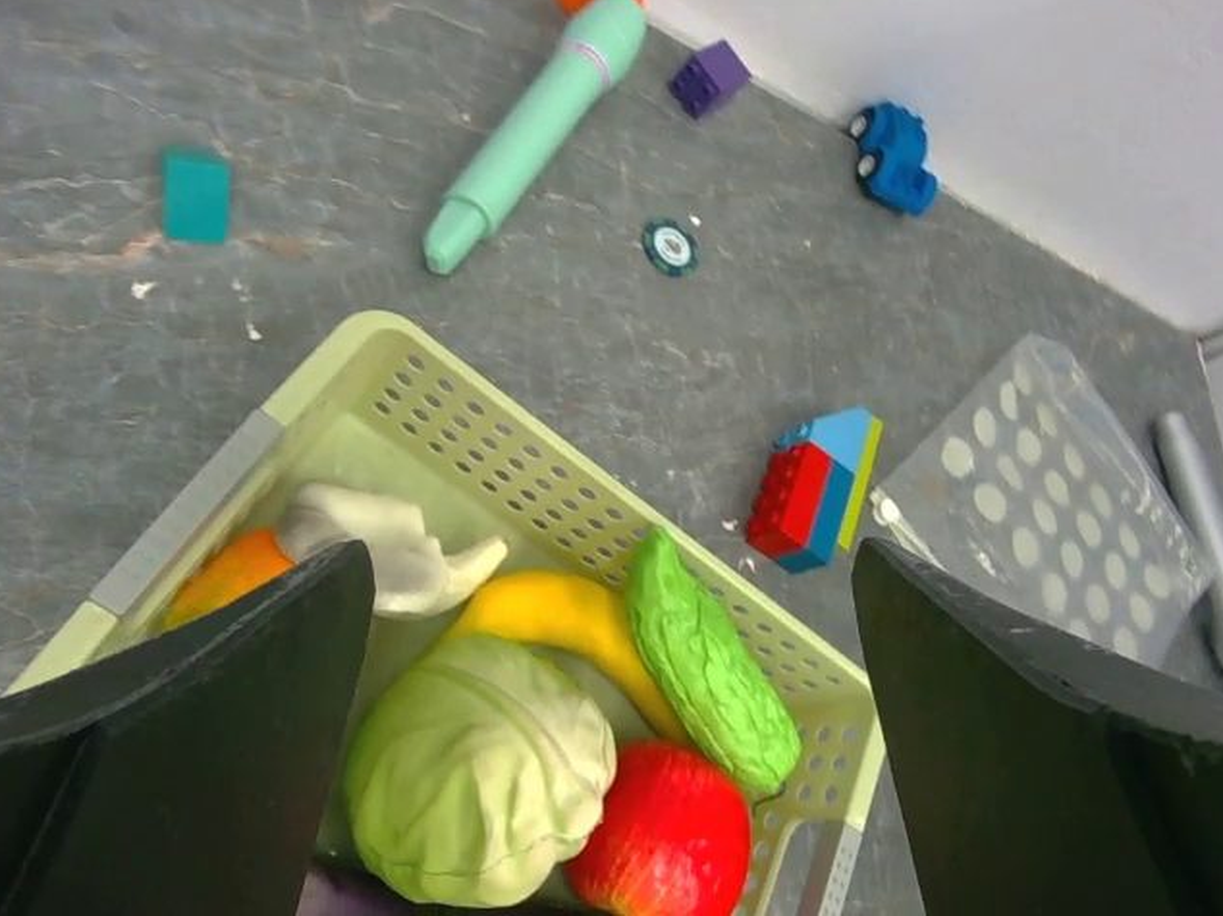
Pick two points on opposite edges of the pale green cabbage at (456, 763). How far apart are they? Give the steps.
Real size ≈ 8.7 cm
Edges: (379, 700), (570, 856)
Size in pixels = √((570 − 379)² + (856 − 700)²) = 247 px
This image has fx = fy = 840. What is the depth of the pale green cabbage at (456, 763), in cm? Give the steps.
Depth = focal length × real size ÷ size in pixels = 840 × 8.7 ÷ 247 = 29.6 cm
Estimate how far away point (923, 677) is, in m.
0.12
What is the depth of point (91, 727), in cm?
7.1
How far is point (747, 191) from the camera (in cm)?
57.6
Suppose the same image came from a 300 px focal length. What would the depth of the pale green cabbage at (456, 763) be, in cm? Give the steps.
Depth = focal length × real size ÷ size in pixels = 300 × 8.7 ÷ 247 = 10.6 cm
